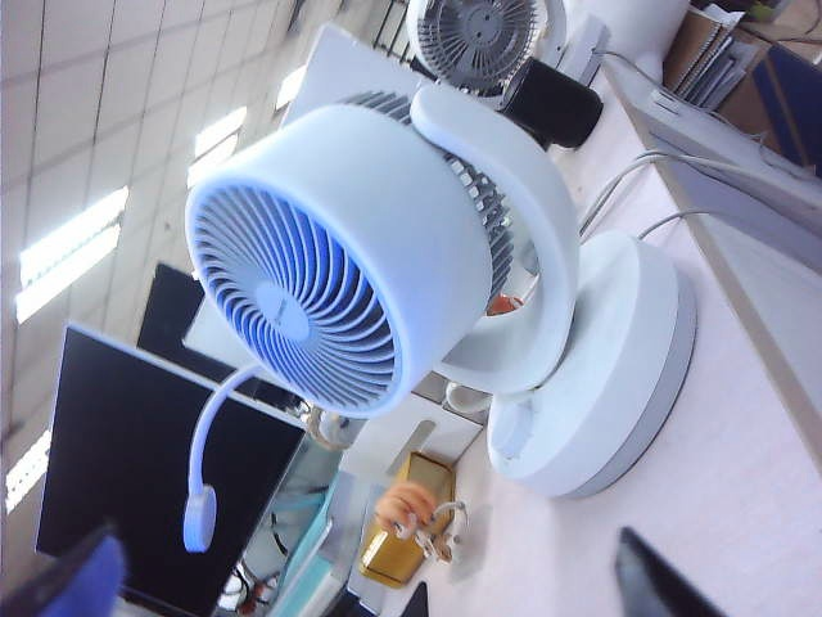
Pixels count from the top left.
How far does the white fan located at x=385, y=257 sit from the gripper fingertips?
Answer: 23.4 cm in a straight line.
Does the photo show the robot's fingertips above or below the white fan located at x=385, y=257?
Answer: The robot's fingertips appear below the white fan located at x=385, y=257 in the photo.
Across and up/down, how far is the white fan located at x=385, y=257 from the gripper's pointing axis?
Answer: Shift 1.4 cm to the left and 6.3 cm down.
